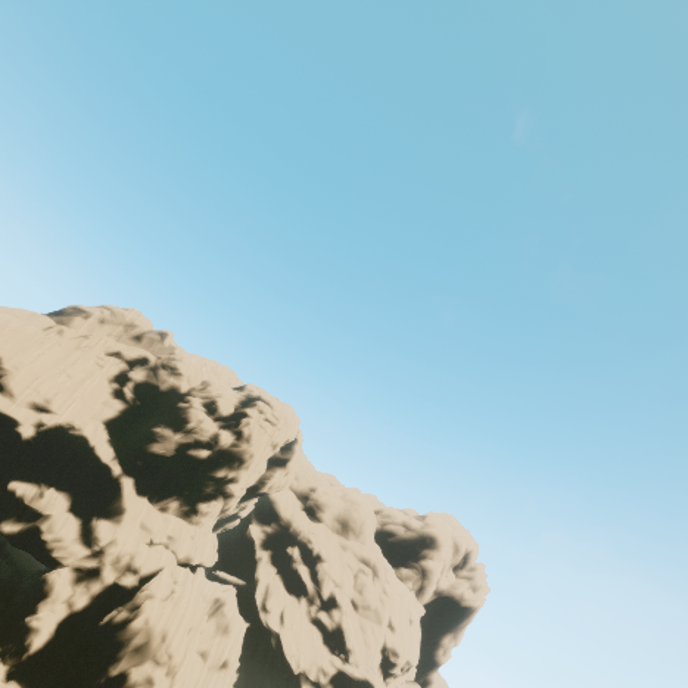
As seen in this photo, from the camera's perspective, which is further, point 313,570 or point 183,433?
point 313,570

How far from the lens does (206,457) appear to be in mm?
49238

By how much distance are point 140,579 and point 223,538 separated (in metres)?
31.3

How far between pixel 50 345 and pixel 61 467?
13916 mm

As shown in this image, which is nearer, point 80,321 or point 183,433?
point 183,433

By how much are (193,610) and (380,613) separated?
2886 cm

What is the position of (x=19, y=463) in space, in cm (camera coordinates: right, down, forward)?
(-2967, 1083, 4266)

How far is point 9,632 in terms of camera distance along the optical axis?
34853mm

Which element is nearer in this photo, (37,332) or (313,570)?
(37,332)

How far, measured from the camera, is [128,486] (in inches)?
1751

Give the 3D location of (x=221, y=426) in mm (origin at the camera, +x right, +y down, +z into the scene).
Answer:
(-13628, 9033, 52340)

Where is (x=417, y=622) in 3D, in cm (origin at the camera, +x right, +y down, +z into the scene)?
(1037, 3958, 7016)

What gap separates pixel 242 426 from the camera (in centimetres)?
5308

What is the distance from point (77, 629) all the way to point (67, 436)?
16.7 metres

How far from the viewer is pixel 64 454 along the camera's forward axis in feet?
145

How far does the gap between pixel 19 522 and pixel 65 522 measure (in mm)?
3446

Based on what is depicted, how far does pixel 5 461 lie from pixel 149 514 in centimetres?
1361

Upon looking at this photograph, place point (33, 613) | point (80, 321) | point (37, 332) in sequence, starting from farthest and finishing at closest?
point (80, 321), point (37, 332), point (33, 613)

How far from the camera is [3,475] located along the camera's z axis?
136 ft

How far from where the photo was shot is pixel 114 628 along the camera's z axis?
3722 cm

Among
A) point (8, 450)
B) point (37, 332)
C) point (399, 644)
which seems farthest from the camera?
point (399, 644)

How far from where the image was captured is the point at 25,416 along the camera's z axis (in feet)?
144

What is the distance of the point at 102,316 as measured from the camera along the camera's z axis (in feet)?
196
